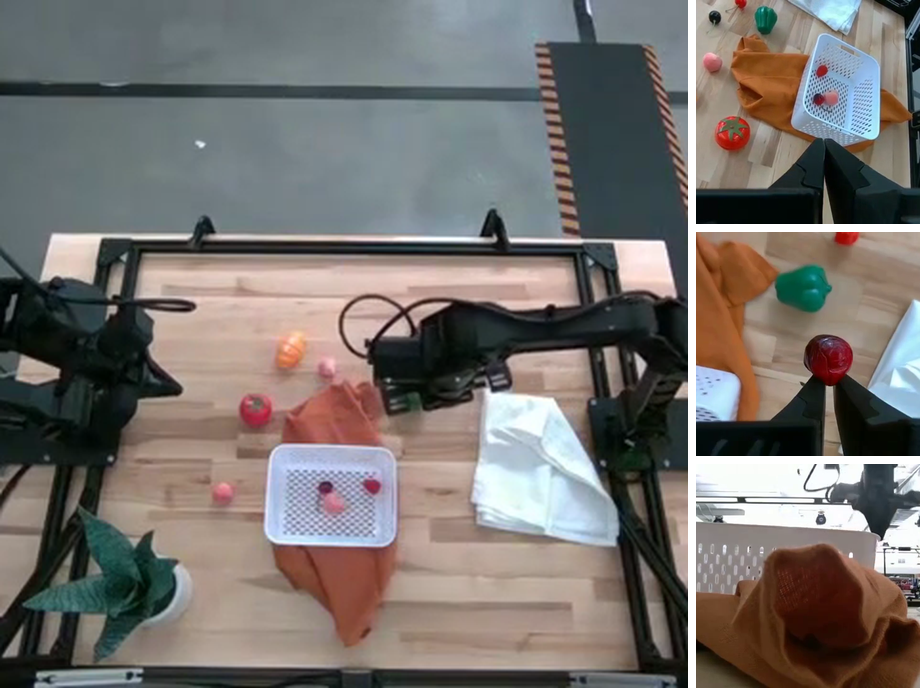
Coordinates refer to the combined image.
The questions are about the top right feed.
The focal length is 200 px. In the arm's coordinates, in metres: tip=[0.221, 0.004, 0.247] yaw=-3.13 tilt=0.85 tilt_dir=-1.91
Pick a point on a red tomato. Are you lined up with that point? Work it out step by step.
Red tomato: at (732, 132)
Spot straight below the gripper: (757, 187)
Gap right in the picture ≈ -0.052 m
Gap up in the picture ≈ 0.075 m
Picture right, in the arm's axes = (cos(yaw), sin(yaw)) = (cos(-3.13), sin(-3.13)) = (-1.000, -0.012)
Picture up, in the arm's axes = (-sin(yaw), cos(yaw)) = (0.012, -1.000)
Move = gap right * picture right + gap up * picture up = -0.052 * (-1.000, -0.012) + 0.075 * (0.012, -1.000) = (0.053, -0.074) m
Target = tip + move = (0.221, 0.004) + (0.053, -0.074) = (0.274, -0.070) m
Distance to move = sqrt(0.053^2 + (-0.074)^2) = 0.091 m
Lined up (within 0.02 m)? 0.091 >= 0.02, so no
